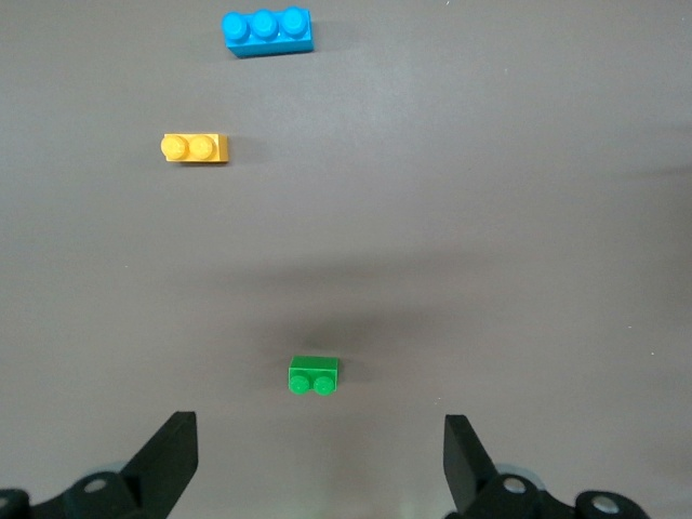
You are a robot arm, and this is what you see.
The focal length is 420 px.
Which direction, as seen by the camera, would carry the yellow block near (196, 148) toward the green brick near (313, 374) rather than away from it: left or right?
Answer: right
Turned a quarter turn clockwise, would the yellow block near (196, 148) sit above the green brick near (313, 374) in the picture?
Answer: yes
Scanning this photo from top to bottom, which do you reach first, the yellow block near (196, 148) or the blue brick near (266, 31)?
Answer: the blue brick
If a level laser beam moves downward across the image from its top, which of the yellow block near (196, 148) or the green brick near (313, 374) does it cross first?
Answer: the yellow block
